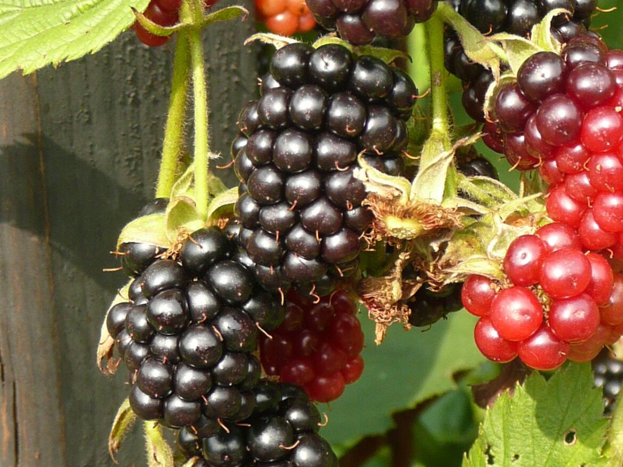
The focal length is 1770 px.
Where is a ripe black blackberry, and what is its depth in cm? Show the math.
Position in the image: (316, 160)
Edge pixels: (275, 289), (346, 48)
Size in pixels = √((346 - 275)² + (289 - 48)²) = 251 px
Real size ≈ 2.8 cm
Distance from the camera = focal length · real size / size in pixels = 1770 · 2.8 / 251 = 19.7 cm
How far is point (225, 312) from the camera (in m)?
0.20
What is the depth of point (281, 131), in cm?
20.0
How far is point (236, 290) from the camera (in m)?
0.20
